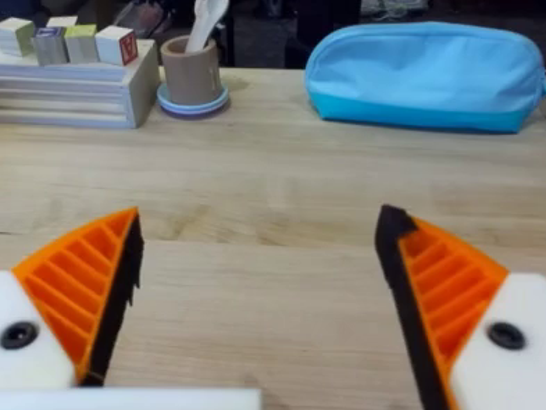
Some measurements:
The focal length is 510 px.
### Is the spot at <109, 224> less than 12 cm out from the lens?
No

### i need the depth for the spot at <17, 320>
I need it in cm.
Roughly 12.0 cm from the viewpoint.

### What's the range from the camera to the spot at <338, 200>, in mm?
446 mm, roughly.

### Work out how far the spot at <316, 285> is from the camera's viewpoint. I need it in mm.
372 mm.

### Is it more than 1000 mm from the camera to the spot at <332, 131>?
No

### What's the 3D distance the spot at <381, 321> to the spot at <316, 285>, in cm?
That's roughly 5.2 cm.

